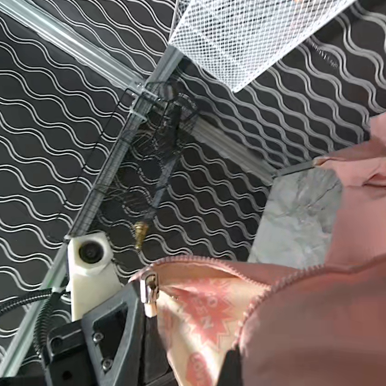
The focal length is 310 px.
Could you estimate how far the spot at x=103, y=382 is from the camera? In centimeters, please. The depth of the spot at x=103, y=382 is 22.4 cm.
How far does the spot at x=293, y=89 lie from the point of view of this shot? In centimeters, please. The spot at x=293, y=89 has a depth from the camera of 57.6 cm.
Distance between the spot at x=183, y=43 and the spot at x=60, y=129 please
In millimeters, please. The distance separating the spot at x=183, y=43 and the spot at x=60, y=129 is roughly 439 mm.
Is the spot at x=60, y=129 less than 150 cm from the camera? yes
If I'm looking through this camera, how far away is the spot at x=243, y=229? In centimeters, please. The camera sees the spot at x=243, y=229 at a depth of 86.5 cm.
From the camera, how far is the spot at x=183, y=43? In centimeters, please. Relative to the camera, the spot at x=183, y=43 sits at a depth of 37.9 cm.
